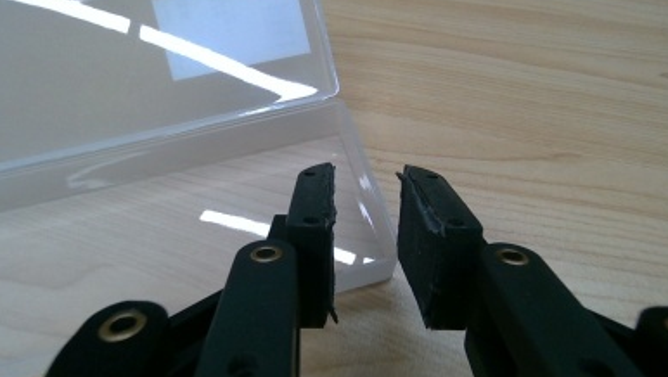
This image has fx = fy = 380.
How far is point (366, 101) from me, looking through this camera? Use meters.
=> Approximately 0.176 m
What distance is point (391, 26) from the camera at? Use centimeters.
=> Approximately 20.5 cm
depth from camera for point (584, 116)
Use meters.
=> Approximately 0.165 m
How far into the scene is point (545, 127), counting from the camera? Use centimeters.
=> Approximately 16.3 cm
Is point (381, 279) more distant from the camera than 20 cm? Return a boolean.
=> False
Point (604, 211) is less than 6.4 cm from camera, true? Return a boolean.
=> False
